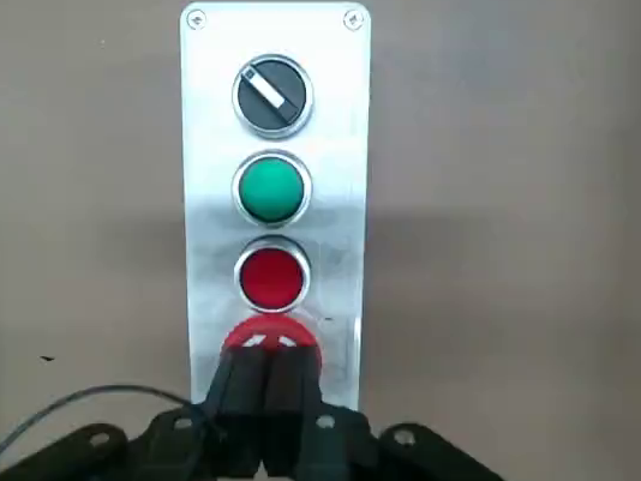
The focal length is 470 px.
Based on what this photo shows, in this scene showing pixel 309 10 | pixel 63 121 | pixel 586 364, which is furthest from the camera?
pixel 586 364

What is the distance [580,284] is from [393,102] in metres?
0.141

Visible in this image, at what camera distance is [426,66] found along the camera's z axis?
0.234 meters

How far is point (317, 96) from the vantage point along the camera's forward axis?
0.171 metres

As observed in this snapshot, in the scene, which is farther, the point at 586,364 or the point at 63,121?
the point at 586,364

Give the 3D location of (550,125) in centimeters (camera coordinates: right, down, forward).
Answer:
(11.8, -5.9, 24.0)

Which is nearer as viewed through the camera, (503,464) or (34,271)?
(34,271)

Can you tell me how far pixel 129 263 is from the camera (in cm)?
25.3

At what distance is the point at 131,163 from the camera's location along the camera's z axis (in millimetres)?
242

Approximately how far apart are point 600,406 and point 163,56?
1.004 feet

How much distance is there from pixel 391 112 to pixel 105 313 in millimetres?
192

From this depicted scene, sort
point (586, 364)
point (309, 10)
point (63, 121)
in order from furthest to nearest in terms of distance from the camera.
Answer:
point (586, 364) > point (63, 121) > point (309, 10)

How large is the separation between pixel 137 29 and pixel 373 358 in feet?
0.708

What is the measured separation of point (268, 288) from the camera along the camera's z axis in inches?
6.83

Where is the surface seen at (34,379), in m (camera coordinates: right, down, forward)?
(-0.168, 0.082, 0.266)

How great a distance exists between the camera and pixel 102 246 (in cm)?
25.1

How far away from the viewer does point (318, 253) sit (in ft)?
0.597

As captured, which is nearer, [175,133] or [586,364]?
[175,133]

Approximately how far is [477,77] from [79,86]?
205 millimetres

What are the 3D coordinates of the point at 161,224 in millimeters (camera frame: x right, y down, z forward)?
(-86, -9, 249)

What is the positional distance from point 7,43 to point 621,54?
31.3cm

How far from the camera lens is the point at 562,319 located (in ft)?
0.853

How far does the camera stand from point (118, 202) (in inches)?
9.69
